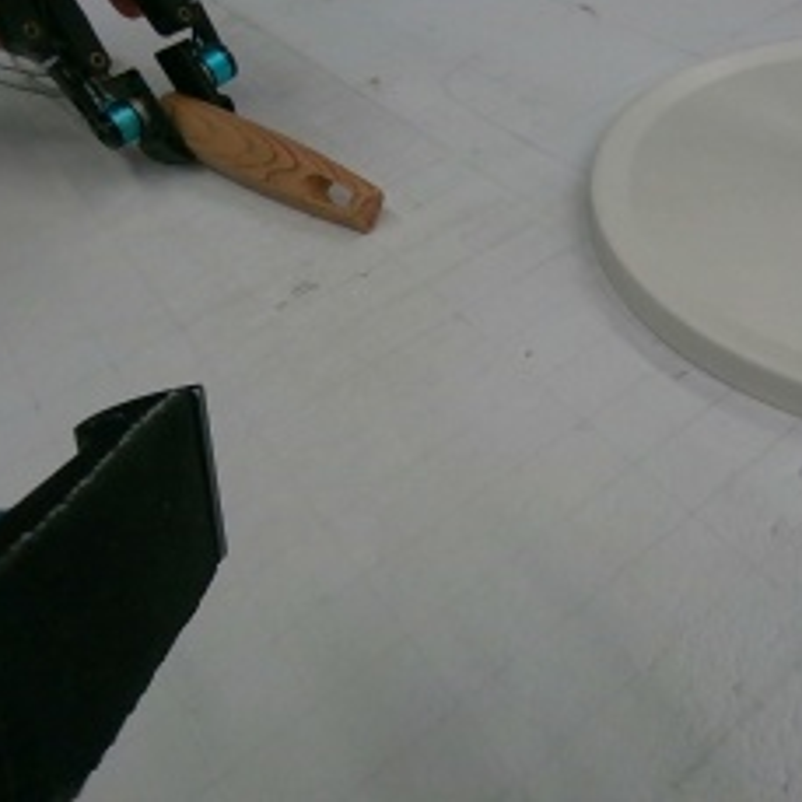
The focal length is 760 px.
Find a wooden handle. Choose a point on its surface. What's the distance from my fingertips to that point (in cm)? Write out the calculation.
Where the fingertips would meet: pixel (556, 425), depth ≈ 11.2 cm
Wooden handle: pixel (236, 145), depth ≈ 28.9 cm
Ahead = object depth - fingertip depth = 28.9 - 11.2 = 17.7 cm
Right of the fingertips ≈ -10.8 cm
Down from the fingertips ≈ -9.6 cm
Total distance = √(ahead² + right² + down²) = √(17.7² + (-10.8)² + (-9.6)²) = 22.8 cm
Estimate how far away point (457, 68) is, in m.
0.356
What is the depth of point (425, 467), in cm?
20.1
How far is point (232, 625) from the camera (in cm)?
17.5
